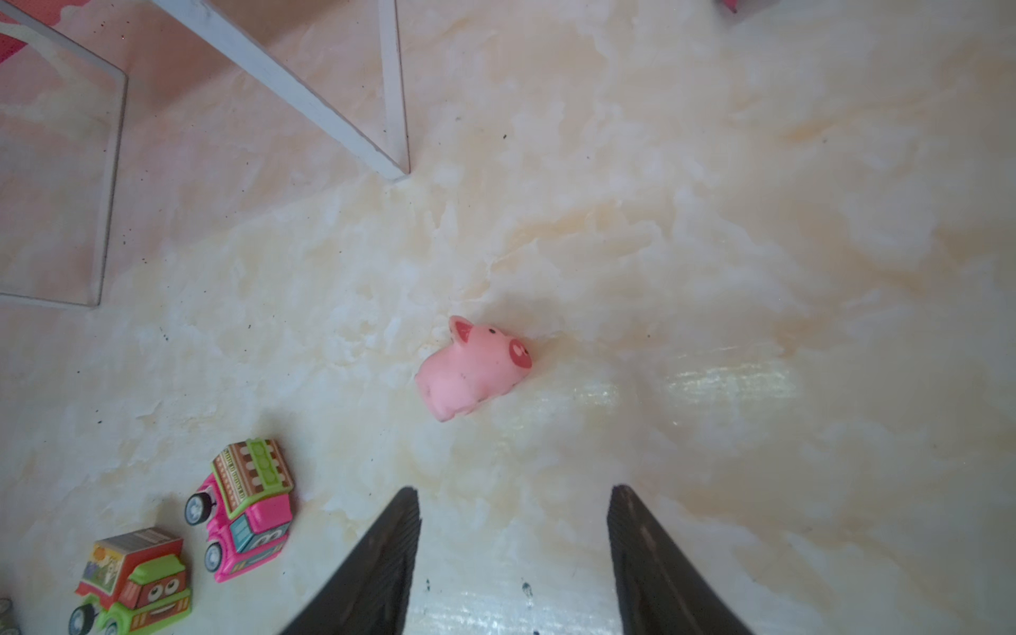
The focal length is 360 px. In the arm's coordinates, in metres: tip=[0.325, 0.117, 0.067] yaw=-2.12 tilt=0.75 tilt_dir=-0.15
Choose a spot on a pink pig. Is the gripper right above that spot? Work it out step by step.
Pink pig: at (474, 369)
Spot straight below the gripper: (555, 462)
Error right in the picture ~ -0.025 m
Error up in the picture ~ 0.035 m
Picture right, in the arm's axes = (cos(yaw), sin(yaw)) = (cos(-2.12), sin(-2.12)) = (-0.522, -0.853)
Picture up, in the arm's axes = (-sin(yaw), cos(yaw)) = (0.853, -0.522)
Move = error right * picture right + error up * picture up = -0.025 * (-0.522, -0.853) + 0.035 * (0.853, -0.522) = (0.043, 0.003) m
Goal = tip + move = (0.325, 0.117) + (0.043, 0.003) = (0.368, 0.120) m
Length of the move = sqrt(0.043**2 + 0.003**2) = 0.043 m
Lined up (within 0.02 m)? 0.043 >= 0.02, so no
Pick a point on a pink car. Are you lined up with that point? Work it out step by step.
Pink car: at (245, 490)
Spot straight below the gripper: (555, 462)
Error right in the picture ~ -0.139 m
Error up in the picture ~ -0.015 m
Picture right, in the arm's axes = (cos(yaw), sin(yaw)) = (cos(-2.12), sin(-2.12)) = (-0.522, -0.853)
Picture up, in the arm's axes = (-sin(yaw), cos(yaw)) = (0.853, -0.522)
Move = error right * picture right + error up * picture up = -0.139 * (-0.522, -0.853) + (-0.015) * (0.853, -0.522) = (0.060, 0.126) m
Goal = tip + move = (0.325, 0.117) + (0.060, 0.126) = (0.385, 0.243) m
Length of the move = sqrt(0.060**2 + 0.126**2) = 0.140 m
Lined up (within 0.02 m)? 0.140 >= 0.02, so no
